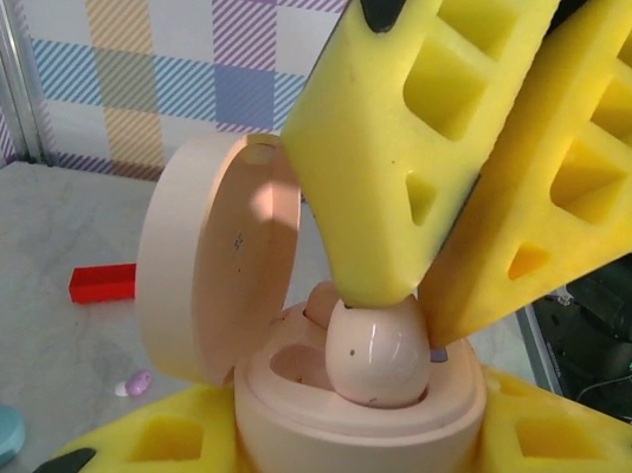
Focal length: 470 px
What distance separates the table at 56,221 from the pink earbud at 376,354 (m)? A rough figure will do.
0.63 m
Give me the range from the camera to the purple earbud at 134,382. (in m) A rough figure will do.
0.38 m
Of the pink earbud at 376,354 and the red block, which lies nearer to the camera?
the pink earbud
Guess how far the table is from the lens. (in m) A rough figure will do.
0.57 m
From this vantage point, how far off is the open pink case (m)? A rough figure will do.
0.06 m
